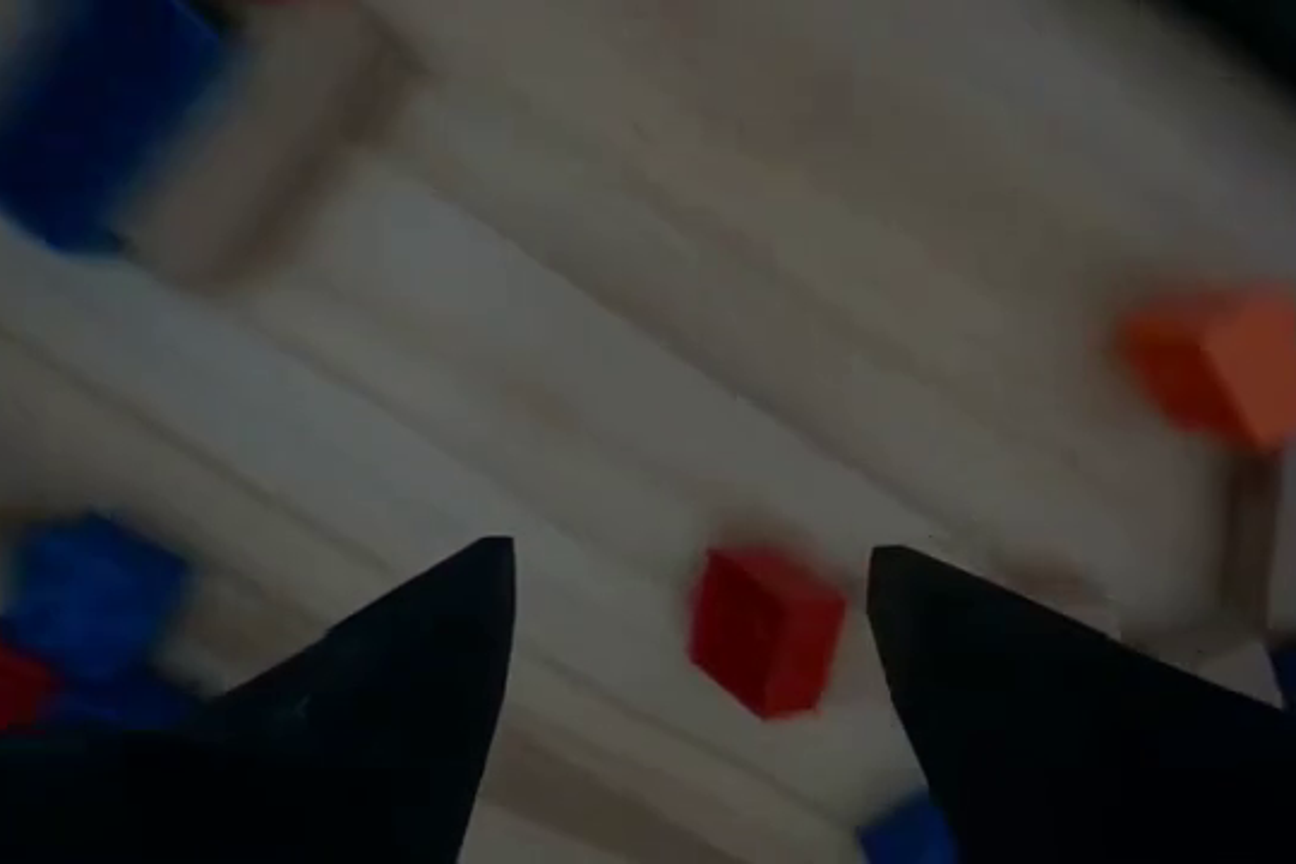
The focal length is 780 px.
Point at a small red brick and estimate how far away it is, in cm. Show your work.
Location: (766, 630)
Endpoints: (692, 607), (834, 654)
Span in pixels = sqrt((834 - 692)^2 + (654 - 607)^2) = 150 px
True span ≈ 3.7 cm
Depth = focal length * true span / span in pixels = 780 * 3.7 / 150 = 19.2 cm
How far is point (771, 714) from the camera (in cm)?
18.8
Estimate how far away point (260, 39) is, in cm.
17.5
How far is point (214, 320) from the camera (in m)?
0.203
